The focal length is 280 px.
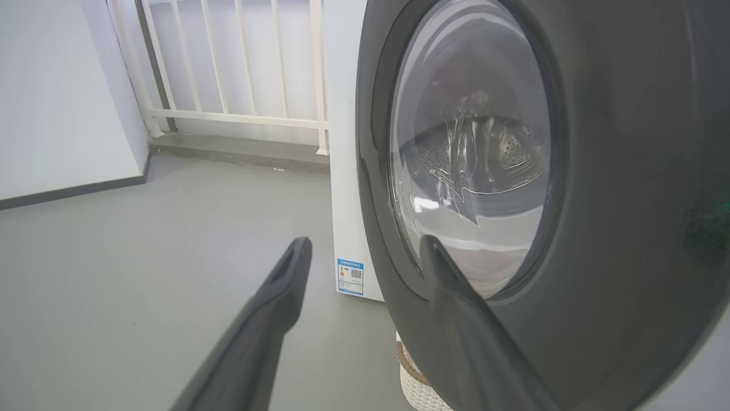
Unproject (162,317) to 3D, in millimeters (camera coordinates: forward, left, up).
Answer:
(668, 507, -298)

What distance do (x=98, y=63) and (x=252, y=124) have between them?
67.5 centimetres

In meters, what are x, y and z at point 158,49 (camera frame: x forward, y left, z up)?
(1.396, 1.090, 0.785)

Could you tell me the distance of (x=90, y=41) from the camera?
106.9 cm

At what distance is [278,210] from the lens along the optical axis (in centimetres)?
110.7

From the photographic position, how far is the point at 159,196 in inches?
47.76

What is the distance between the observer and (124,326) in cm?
64.1

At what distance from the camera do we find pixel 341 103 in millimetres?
482

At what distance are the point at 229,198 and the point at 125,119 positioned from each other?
2.287 ft

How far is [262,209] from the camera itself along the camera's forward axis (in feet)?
3.656

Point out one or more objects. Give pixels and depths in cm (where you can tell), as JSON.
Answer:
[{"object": "pale wall", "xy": [57, 86]}, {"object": "white railing", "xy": [245, 68]}, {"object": "blue sticker", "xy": [349, 277], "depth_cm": 67.9}]

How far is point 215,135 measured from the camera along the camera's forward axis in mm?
1585

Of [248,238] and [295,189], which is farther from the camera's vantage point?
[295,189]

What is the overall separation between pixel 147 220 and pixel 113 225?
0.122 m

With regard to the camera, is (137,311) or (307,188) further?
(307,188)

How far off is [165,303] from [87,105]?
3.493 ft

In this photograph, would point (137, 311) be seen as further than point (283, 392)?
Yes

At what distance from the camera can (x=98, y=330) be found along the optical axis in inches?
24.78
